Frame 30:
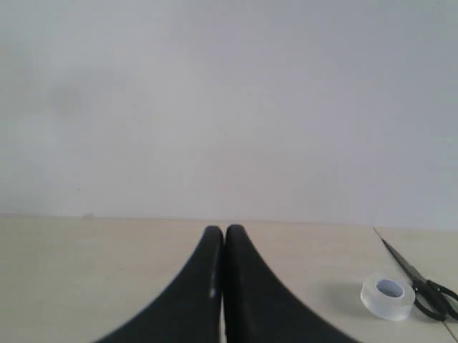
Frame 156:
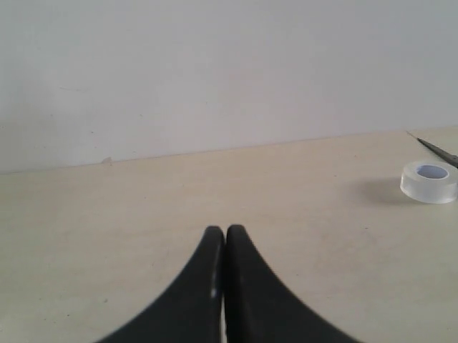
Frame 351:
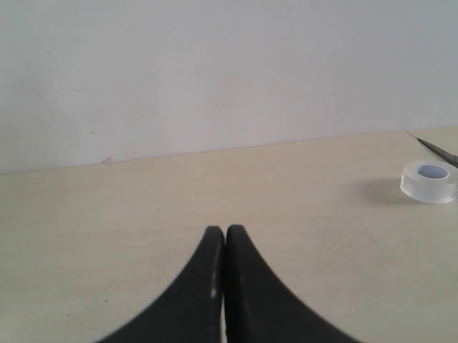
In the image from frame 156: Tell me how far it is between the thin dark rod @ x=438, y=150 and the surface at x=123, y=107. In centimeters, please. 54
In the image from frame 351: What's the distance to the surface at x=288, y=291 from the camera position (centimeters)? 8
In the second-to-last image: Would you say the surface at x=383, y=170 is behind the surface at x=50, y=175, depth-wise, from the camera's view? nope
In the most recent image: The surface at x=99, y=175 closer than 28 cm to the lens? nope
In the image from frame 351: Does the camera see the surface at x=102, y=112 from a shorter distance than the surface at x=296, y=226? nope
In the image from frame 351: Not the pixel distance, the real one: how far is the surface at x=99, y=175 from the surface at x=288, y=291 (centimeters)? 61
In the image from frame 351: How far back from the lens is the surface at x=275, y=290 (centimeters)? 8
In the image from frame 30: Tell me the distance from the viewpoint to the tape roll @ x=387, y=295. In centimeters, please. 52
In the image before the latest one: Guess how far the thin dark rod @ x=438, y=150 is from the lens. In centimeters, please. 59
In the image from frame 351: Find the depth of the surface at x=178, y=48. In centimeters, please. 59
